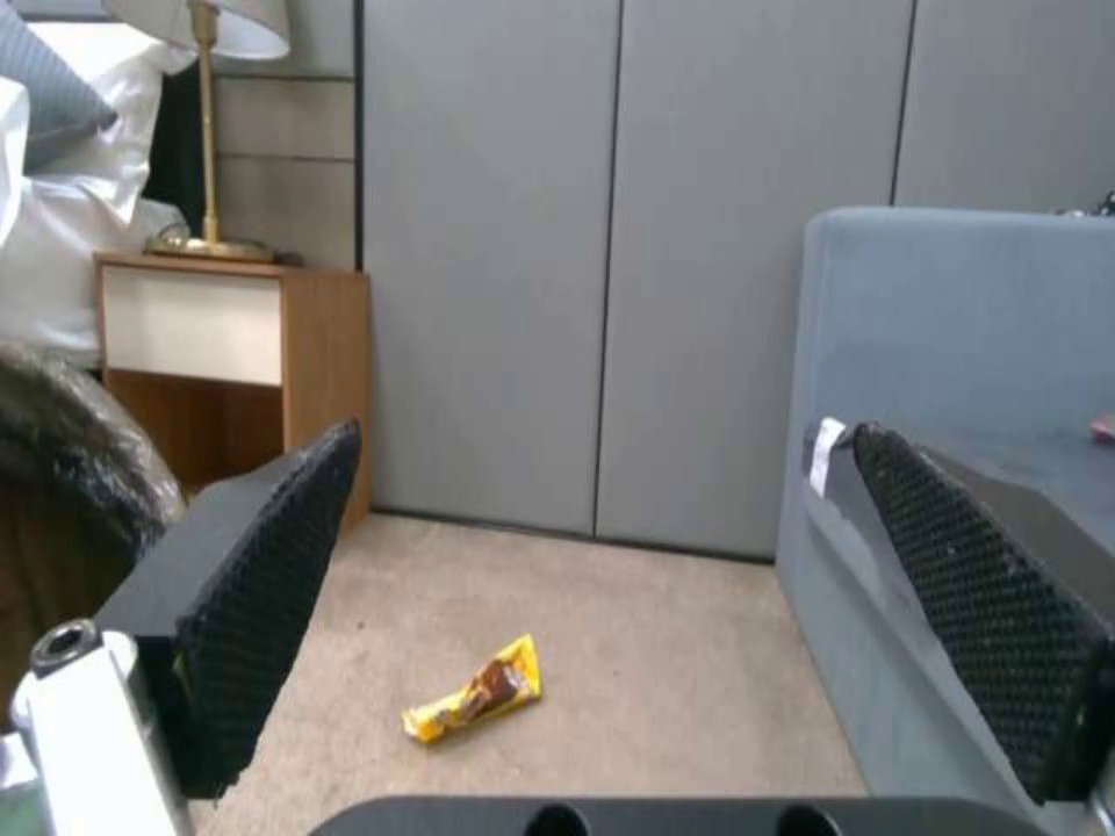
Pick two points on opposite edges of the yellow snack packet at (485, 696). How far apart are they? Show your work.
Real size ≈ 18.9 cm
Opposite edges: (417, 741), (539, 661)
Apparent size = sqrt((539 - 417)^2 + (741 - 661)^2) = 146 px
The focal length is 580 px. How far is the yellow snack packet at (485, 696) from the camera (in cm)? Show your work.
Distance from the camera = focal length * real size / apparent size = 580 * 18.9 / 146 = 75.1 cm
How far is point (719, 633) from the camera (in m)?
1.01
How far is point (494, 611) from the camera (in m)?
1.04
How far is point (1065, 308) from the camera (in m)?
0.92
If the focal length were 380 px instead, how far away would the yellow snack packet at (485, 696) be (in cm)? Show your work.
Distance from the camera = focal length * real size / apparent size = 380 * 18.9 / 146 = 49.2 cm
